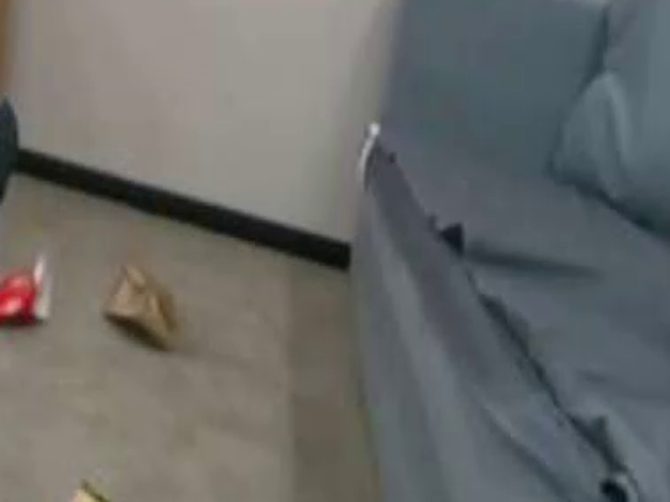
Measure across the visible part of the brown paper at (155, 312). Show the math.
Physical size ≈ 12.4 cm
Edges: (114, 287), (178, 326)
Size in pixels = sqrt((178 - 114)^2 + (326 - 287)^2) = 75 px
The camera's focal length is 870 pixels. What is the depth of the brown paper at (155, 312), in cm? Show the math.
Depth = focal length * physical size / size in pixels = 870 * 12.4 / 75 = 143.8 cm
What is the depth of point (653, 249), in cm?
118.6
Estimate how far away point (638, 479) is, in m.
0.509
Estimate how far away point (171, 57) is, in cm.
195.6
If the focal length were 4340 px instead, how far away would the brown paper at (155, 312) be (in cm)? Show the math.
Depth = focal length * physical size / size in pixels = 4340 * 12.4 / 75 = 717.5 cm
